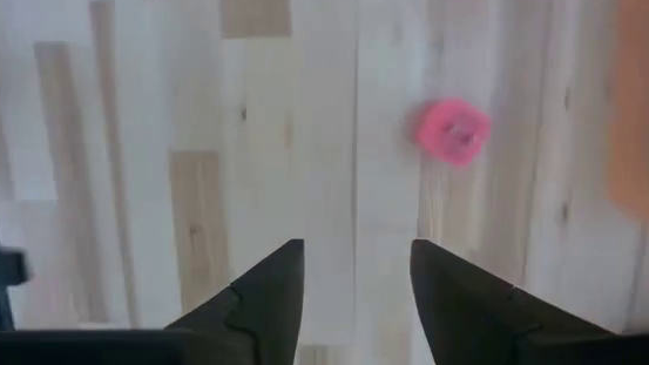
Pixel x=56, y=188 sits 28.0 centimeters from the camera.
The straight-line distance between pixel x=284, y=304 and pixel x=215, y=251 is 22.1 centimeters.
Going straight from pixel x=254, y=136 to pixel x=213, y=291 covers 12.3 centimeters.
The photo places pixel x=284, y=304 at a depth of 7.7 centimeters.
